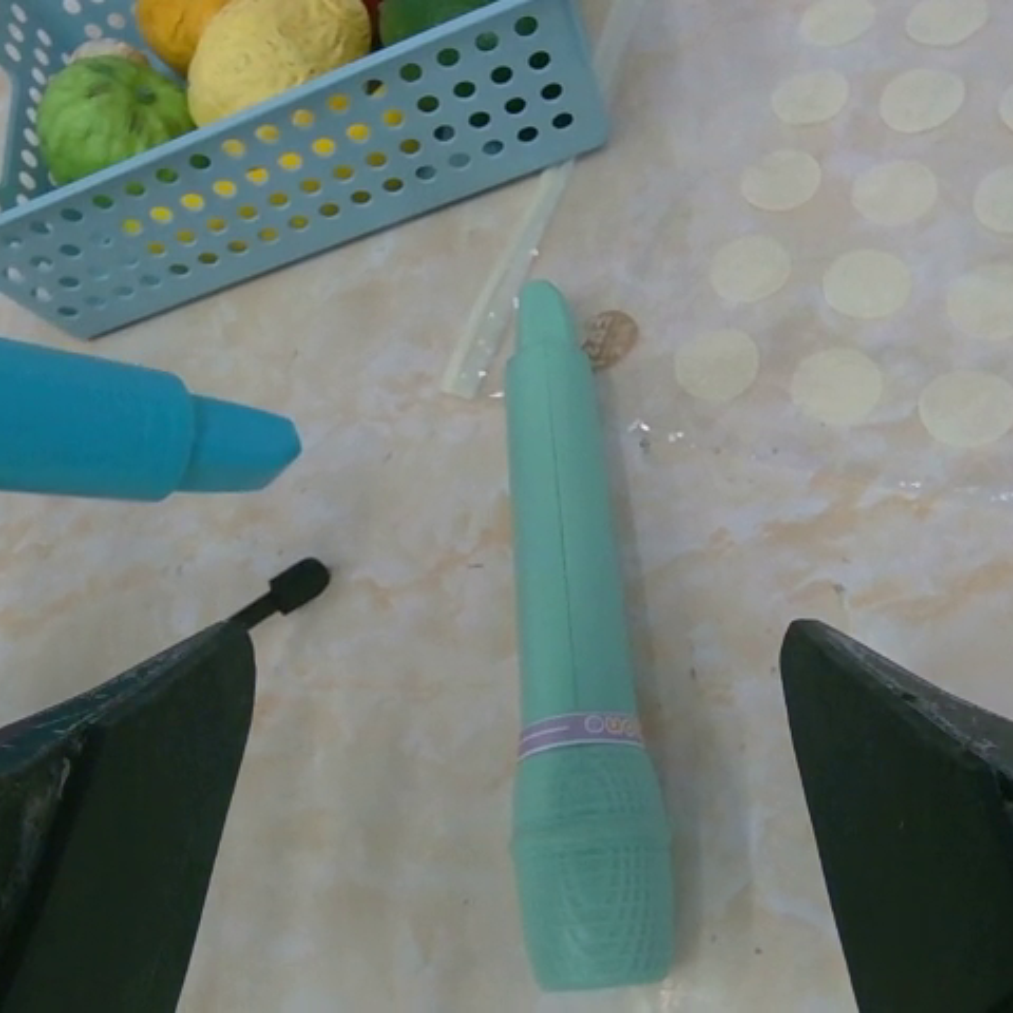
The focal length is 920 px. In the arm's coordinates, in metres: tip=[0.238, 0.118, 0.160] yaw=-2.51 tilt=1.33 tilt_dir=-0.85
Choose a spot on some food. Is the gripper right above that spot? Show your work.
Food: pixel (115, 115)
Where the gripper would land: (662, 772)
Error right in the picture ≈ -0.214 m
Error up in the picture ≈ 0.278 m
Picture right, in the arm's axes = (cos(yaw), sin(yaw)) = (cos(-2.51), sin(-2.51)) = (-0.807, -0.590)
Picture up, in the arm's axes = (-sin(yaw), cos(yaw)) = (0.590, -0.807)
Move = error right · picture right + error up · picture up = -0.214 · (-0.807, -0.590) + 0.278 · (0.590, -0.807) = (0.337, -0.098) m
New position = tip + move = (0.238, 0.118) + (0.337, -0.098) = (0.575, 0.020) m
Distance to move = √(0.337² + (-0.098)²) = 0.351 m
Lined up (within 0.02 m)? 0.351 ≥ 0.02, so no
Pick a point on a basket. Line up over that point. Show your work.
Basket: pixel (450, 115)
Where the gripper would land: (662, 772)
Error right in the picture ≈ -0.063 m
Error up in the picture ≈ 0.243 m
Picture right, in the arm's axes = (cos(yaw), sin(yaw)) = (cos(-2.51), sin(-2.51)) = (-0.807, -0.590)
Picture up, in the arm's axes = (-sin(yaw), cos(yaw)) = (0.590, -0.807)
Move = error right · picture right + error up · picture up = -0.063 · (-0.807, -0.590) + 0.243 · (0.590, -0.807) = (0.194, -0.159) m
New position = tip + move = (0.238, 0.118) + (0.194, -0.159) = (0.432, -0.041) m
Distance to move = √(0.194² + (-0.159)²) = 0.251 m
Lined up before moving (within 0.02 m)? 0.251 ≥ 0.02, so no
